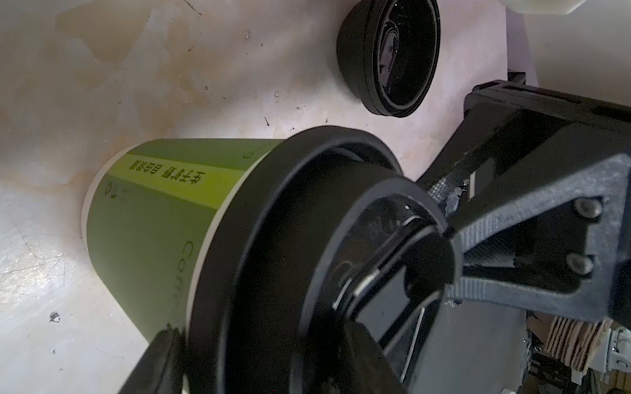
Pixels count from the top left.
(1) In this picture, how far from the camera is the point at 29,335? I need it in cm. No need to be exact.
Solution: 15
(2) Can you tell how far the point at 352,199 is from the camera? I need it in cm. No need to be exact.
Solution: 10
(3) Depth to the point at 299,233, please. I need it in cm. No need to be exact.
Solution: 9
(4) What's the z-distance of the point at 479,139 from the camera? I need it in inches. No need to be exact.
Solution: 7
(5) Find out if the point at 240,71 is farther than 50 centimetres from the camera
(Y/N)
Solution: N
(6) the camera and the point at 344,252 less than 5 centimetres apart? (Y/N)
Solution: N
